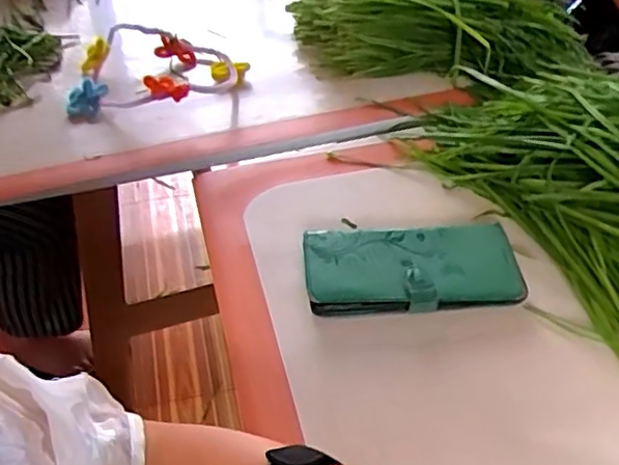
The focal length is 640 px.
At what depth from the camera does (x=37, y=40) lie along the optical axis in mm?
715

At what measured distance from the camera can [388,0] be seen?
69.6 cm

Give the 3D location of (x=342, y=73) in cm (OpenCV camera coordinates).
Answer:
(3.6, -17.3, 70.1)

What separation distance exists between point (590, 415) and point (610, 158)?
0.20 m

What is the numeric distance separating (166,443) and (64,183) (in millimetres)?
297

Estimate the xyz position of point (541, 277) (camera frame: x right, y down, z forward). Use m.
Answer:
(0.179, 0.035, 0.496)

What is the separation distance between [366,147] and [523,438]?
1.009 ft

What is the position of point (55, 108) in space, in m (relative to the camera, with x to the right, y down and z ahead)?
(-0.252, -0.123, 0.640)

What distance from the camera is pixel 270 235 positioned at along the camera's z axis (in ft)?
1.74

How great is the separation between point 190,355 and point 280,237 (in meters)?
0.88

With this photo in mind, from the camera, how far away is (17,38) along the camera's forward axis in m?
0.72

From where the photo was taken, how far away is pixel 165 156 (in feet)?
1.93

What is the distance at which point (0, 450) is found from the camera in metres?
0.29

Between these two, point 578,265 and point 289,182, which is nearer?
point 578,265

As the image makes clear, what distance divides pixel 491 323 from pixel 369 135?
245 millimetres

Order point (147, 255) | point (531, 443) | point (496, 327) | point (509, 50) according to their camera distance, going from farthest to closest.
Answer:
1. point (147, 255)
2. point (509, 50)
3. point (496, 327)
4. point (531, 443)

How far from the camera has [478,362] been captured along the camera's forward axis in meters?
0.44

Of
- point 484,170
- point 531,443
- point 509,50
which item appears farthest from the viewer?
point 509,50

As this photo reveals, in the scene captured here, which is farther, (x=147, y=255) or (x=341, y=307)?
(x=147, y=255)

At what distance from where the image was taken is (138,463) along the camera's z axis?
13.61 inches

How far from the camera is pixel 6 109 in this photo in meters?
0.64

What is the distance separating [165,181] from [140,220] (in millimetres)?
114

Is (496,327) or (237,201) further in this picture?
(237,201)
